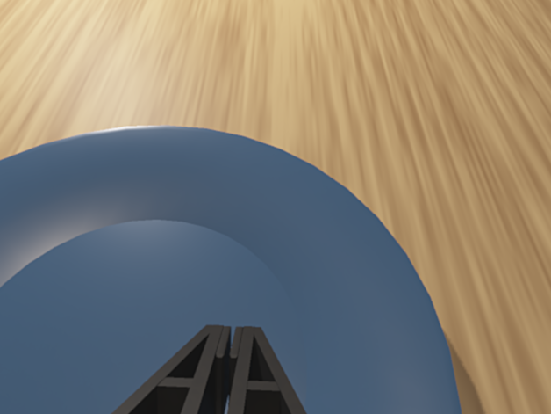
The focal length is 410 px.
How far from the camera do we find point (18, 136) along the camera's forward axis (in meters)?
0.213

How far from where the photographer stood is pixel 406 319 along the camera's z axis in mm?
144

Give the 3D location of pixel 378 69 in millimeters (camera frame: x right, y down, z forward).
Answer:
(66, -88, 264)

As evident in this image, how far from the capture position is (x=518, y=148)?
0.224 metres

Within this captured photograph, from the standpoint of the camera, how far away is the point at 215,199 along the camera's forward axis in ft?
0.598

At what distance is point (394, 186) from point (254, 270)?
84mm

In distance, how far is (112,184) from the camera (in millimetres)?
183

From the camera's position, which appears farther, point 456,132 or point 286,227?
point 456,132

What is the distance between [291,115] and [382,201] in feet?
0.243

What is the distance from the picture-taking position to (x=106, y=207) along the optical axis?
17.9 centimetres

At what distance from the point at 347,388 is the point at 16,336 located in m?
0.117

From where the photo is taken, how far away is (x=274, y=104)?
0.238 m

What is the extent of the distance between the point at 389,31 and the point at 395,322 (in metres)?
0.227

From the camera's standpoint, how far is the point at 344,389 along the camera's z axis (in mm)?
135

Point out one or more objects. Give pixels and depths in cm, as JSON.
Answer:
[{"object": "plate", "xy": [192, 257], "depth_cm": 16.9}]

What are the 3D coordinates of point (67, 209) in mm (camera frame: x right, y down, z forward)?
(-89, 1, 175)

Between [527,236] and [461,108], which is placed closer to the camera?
[527,236]

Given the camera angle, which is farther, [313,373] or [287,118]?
[287,118]
